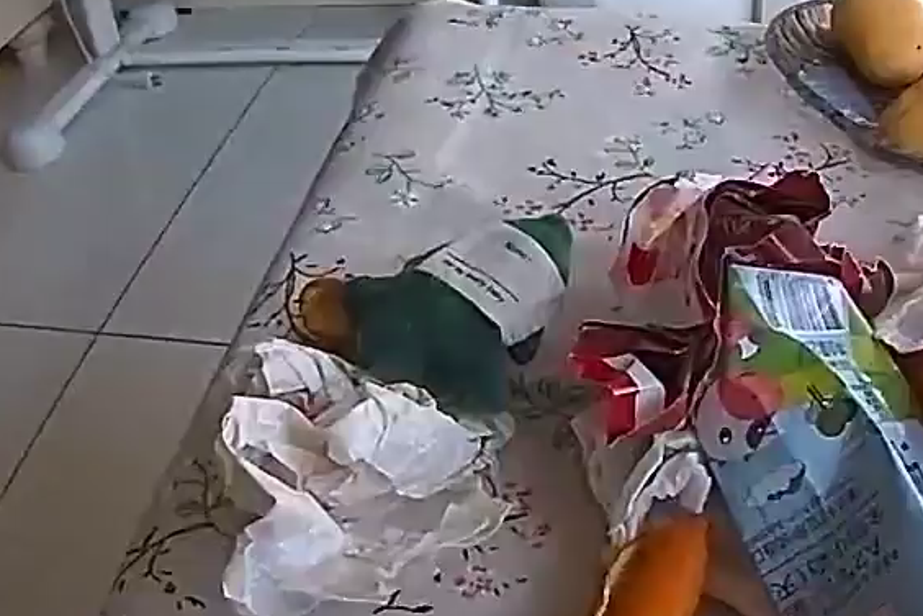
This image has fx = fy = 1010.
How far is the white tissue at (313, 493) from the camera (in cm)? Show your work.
Real span ~ 6.0 cm
Edge pixels: (221, 461), (460, 546)
Span in pixels = sqrt((460 - 221)**2 + (546 - 461)**2) = 254 px
Distance = focal length * real span / span in pixels = 1010 * 6.0 / 254 = 23.9 cm
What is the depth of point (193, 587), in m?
0.25
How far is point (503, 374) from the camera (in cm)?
26.1
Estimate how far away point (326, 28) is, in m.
1.41
